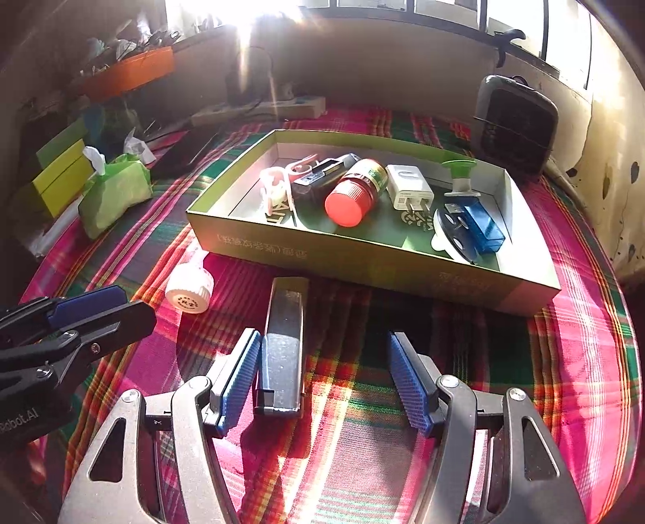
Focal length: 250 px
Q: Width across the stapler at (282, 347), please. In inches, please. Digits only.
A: 0.8
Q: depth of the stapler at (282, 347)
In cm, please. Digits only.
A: 11.0
